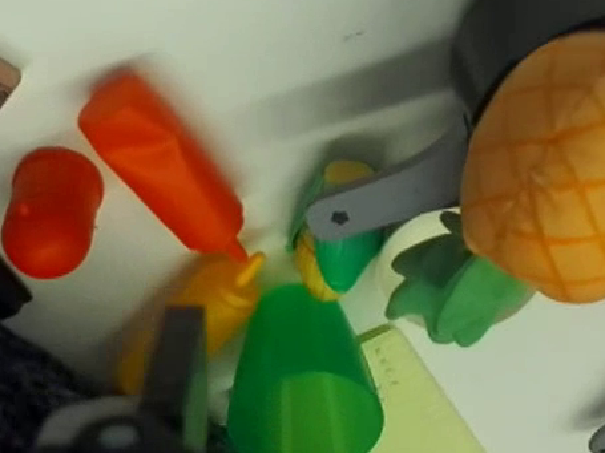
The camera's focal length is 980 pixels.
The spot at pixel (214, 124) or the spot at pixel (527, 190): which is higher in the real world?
The spot at pixel (527, 190).
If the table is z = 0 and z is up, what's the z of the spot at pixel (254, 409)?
2.9in.
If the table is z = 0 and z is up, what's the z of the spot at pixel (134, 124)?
1.3in.
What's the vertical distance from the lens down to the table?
16.1in.
